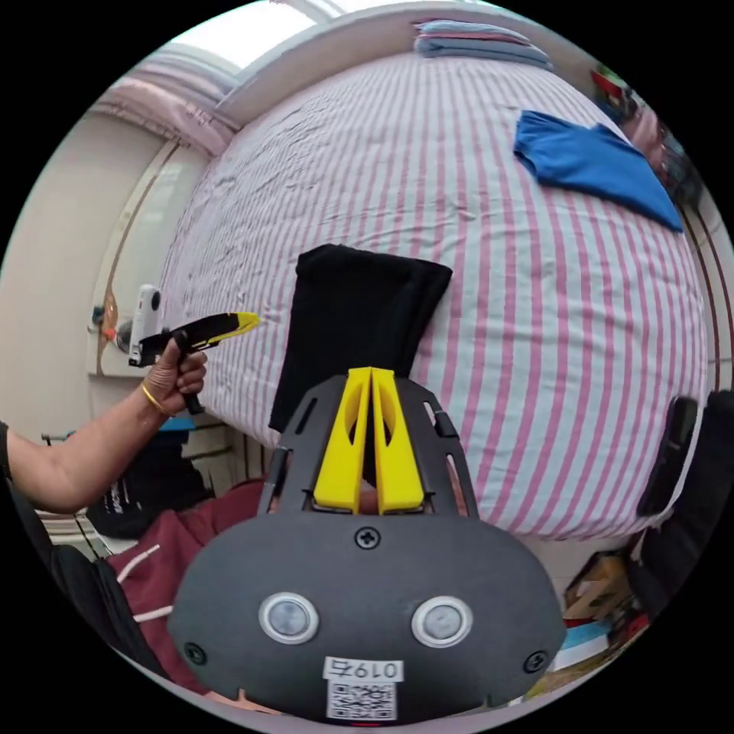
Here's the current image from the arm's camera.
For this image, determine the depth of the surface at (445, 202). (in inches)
10.8
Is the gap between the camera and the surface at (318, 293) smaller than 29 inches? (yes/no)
yes
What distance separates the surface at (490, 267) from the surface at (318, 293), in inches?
10.9
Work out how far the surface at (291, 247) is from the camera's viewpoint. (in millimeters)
425
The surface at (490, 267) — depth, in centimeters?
24.6
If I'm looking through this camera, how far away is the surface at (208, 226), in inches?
29.0
